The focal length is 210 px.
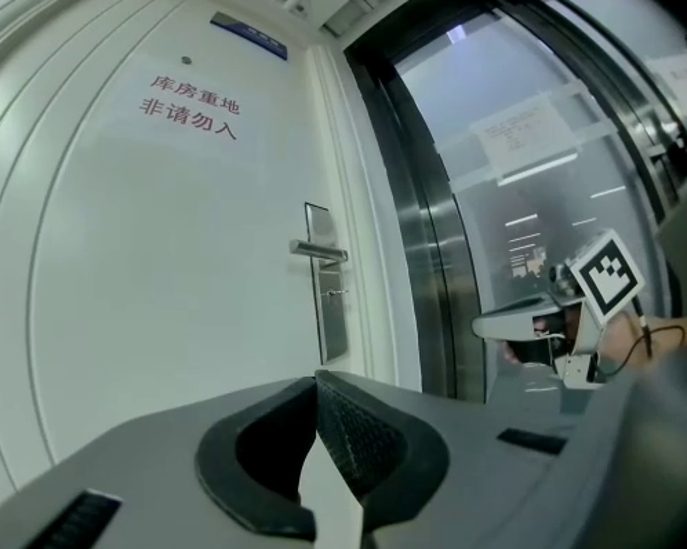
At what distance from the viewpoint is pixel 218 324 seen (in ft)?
0.830

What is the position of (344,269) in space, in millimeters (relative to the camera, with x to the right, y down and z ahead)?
(2, -11, 462)

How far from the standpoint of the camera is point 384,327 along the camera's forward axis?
474 mm

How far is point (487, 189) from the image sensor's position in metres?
0.646

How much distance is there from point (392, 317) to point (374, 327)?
0.063m

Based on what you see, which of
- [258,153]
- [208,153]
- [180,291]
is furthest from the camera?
[258,153]

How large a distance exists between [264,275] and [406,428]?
311mm

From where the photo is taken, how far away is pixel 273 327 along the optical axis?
1.046 ft

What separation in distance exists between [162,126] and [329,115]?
0.483 meters

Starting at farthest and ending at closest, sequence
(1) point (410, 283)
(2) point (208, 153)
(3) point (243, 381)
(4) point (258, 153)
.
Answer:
(1) point (410, 283), (4) point (258, 153), (2) point (208, 153), (3) point (243, 381)

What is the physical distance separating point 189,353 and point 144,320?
7.2 centimetres

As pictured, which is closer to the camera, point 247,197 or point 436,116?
point 247,197

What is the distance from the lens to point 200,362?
0.223 metres

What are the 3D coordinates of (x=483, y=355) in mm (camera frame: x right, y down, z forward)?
(480, 269, 626)

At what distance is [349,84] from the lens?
0.778m

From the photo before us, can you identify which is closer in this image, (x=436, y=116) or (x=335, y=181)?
(x=335, y=181)

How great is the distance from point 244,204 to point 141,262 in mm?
189

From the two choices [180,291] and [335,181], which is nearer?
[180,291]

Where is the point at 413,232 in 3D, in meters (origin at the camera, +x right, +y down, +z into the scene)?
(0.242, -0.145, 0.706)

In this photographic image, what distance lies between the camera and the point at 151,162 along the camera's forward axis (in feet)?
0.675

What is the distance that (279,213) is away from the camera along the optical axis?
1.225ft

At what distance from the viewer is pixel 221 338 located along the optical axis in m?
0.252

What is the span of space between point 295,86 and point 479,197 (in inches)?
28.37
